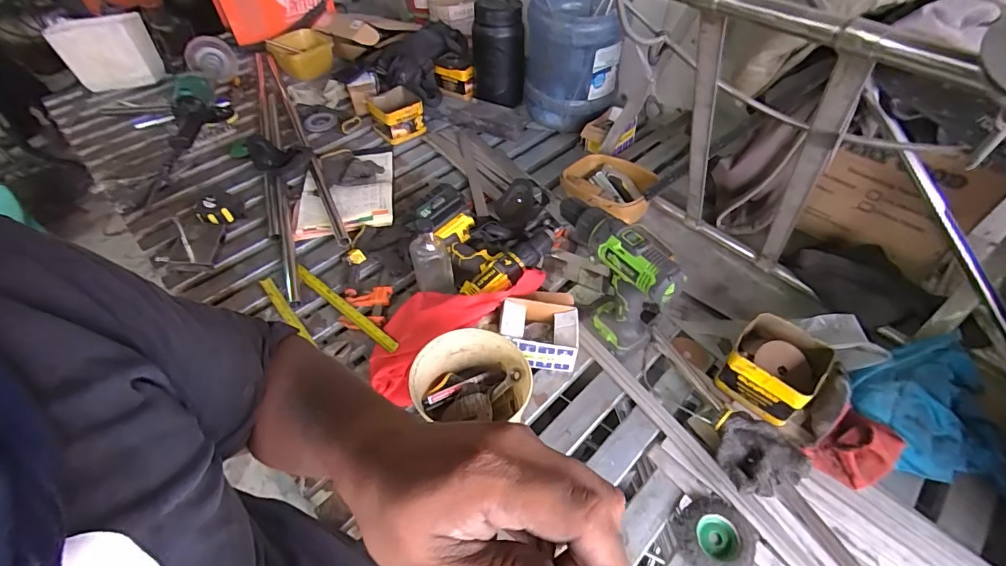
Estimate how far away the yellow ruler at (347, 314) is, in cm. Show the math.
Endpoints: (297, 270), (396, 349)
Actual size ≈ 23.7 cm
Size in pixels = sqrt((396 - 297)^2 + (349 - 270)^2) = 127 px
Focal length ≈ 450 px
Distance from the camera = focal length * actual size / size in pixels = 450 * 23.7 / 127 = 84.0 cm
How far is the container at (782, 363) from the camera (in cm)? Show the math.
Endpoints: (734, 344), (816, 396)
Actual size ≈ 15.3 cm
Size in pixels = sqrt((816 - 734)^2 + (396 - 344)^2) = 97 px
Distance from the camera = focal length * actual size / size in pixels = 450 * 15.3 / 97 = 71.0 cm
